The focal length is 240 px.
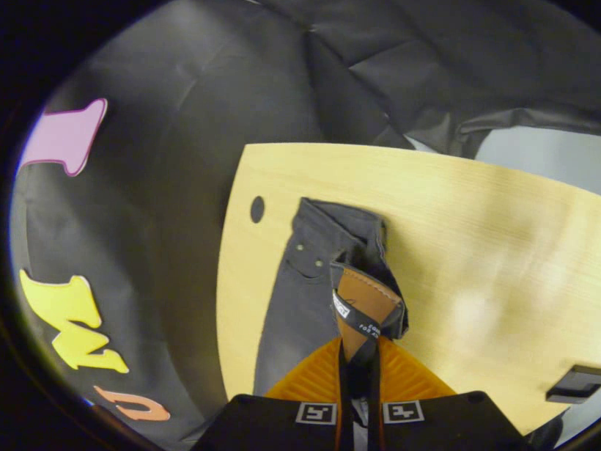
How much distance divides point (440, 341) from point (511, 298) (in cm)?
8.3

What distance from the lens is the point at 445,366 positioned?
15.8 centimetres

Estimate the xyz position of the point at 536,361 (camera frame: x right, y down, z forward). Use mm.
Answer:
(198, 138, 90)

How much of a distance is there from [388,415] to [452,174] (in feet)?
0.67

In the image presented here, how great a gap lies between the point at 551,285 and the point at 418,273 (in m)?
0.13

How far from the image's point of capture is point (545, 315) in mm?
98

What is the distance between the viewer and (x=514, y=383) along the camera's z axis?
0.325 ft

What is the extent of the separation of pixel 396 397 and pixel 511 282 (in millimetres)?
157

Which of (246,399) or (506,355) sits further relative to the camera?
(506,355)

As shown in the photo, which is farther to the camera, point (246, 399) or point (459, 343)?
point (459, 343)

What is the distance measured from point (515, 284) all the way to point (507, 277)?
0.01 metres

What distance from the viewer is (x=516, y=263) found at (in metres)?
0.13

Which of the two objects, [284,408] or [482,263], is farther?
[482,263]

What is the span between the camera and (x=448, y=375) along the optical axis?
0.15 m

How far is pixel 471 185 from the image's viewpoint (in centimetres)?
15.9

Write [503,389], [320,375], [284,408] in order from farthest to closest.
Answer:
[503,389] > [320,375] > [284,408]

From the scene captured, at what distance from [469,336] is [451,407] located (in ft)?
0.52

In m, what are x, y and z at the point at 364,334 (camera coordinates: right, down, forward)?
(0.029, 0.061, 0.101)

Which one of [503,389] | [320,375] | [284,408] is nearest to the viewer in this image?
[284,408]

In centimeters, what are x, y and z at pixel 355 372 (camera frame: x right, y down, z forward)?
(2.2, 7.9, 8.9)

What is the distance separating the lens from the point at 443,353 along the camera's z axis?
163 mm

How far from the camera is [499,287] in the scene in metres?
0.14

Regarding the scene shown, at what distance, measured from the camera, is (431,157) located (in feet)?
0.60
